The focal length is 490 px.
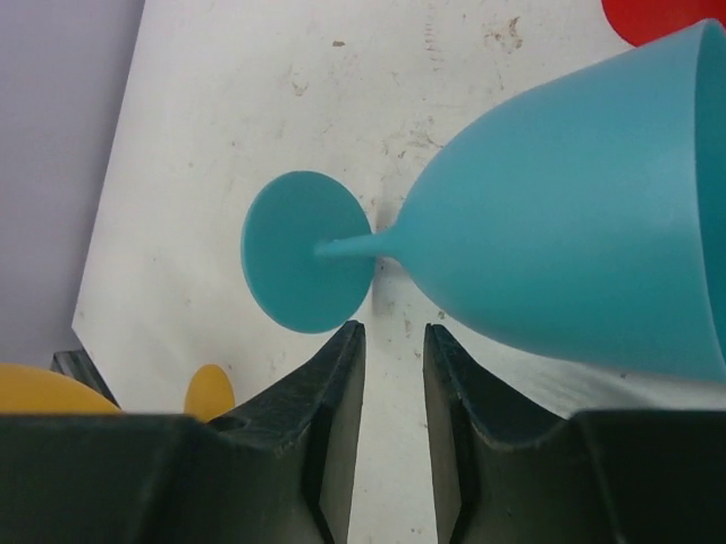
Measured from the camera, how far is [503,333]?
5.29 inches

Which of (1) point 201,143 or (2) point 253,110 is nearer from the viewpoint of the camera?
(2) point 253,110

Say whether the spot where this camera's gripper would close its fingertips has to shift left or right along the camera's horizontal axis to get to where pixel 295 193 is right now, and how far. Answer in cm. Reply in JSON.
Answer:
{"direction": "left", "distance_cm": 3.9}

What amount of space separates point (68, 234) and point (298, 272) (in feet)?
1.686

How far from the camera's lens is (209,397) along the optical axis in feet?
1.170

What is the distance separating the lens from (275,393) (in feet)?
0.299

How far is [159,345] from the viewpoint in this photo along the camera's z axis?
442 mm

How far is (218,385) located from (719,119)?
0.325 metres

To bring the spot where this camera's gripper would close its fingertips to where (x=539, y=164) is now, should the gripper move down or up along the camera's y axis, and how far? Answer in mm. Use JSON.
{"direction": "up", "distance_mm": 42}

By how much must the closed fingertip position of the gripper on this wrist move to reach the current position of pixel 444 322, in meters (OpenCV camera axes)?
(0.027, 0.005, 0.070)

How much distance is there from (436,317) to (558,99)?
0.415 ft

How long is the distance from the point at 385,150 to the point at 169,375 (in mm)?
277

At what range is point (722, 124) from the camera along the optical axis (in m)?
0.120

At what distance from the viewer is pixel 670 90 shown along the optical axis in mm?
90

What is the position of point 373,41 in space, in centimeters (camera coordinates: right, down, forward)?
(0.6, -13.1, 27.8)

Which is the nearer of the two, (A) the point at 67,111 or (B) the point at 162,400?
(B) the point at 162,400

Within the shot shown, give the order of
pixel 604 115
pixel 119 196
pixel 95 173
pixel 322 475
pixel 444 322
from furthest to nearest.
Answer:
pixel 95 173
pixel 119 196
pixel 444 322
pixel 604 115
pixel 322 475

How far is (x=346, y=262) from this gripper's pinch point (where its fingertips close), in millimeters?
89

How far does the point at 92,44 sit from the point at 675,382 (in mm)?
654

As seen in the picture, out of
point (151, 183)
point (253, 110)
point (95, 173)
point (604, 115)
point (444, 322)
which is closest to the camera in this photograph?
point (604, 115)

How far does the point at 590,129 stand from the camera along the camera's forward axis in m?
0.101

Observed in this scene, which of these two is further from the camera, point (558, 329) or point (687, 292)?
point (558, 329)

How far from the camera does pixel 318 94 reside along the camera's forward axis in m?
0.311

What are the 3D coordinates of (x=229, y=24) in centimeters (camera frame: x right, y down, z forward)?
(-11.0, -20.6, 41.6)

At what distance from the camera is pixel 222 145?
397 mm

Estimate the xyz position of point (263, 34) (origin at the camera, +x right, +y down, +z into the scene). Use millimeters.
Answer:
(-73, -177, 371)

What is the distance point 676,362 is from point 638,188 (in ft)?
0.130
